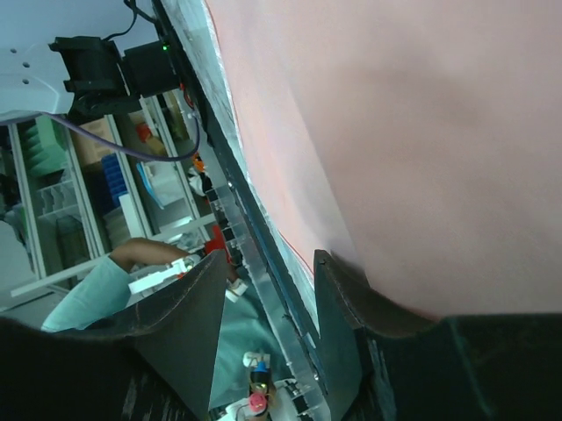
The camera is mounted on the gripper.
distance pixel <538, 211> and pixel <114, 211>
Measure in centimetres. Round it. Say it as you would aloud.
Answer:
Two hundred sixty-two centimetres
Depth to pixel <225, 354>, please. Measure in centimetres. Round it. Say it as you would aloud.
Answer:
One hundred twelve centimetres
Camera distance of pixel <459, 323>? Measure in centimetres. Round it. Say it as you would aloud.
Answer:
Three centimetres
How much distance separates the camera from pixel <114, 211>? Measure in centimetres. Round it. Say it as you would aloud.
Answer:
Two hundred thirty-seven centimetres
